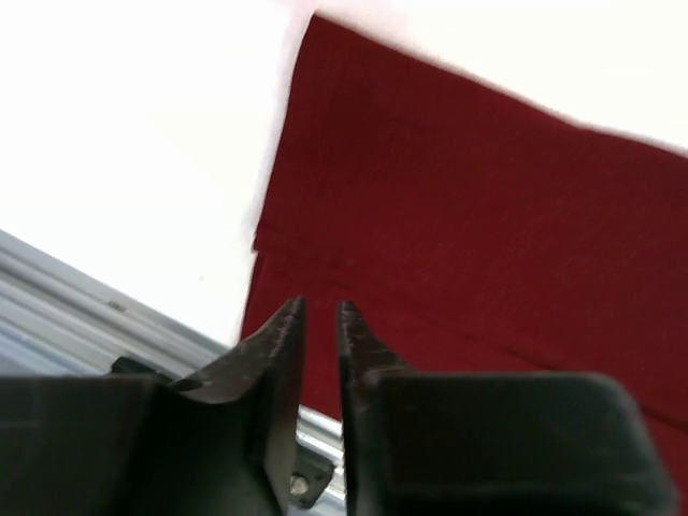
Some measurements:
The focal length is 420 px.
Is pixel (338, 280) less than 400 mm from the camera? Write 1 for yes and 0 for no.
=> 1
I'm trying to figure out how much farther back pixel (111, 118) is than pixel (231, 430). Any idea?
=> approx. 188 mm
Report the depth value at pixel (259, 219).
=> approx. 240 mm
the depth at pixel (572, 139)?
=> approx. 181 mm
Quick sanity check: pixel (613, 403) more than 74 mm out from the camera? Write 1 for yes and 0 for no.
=> 0
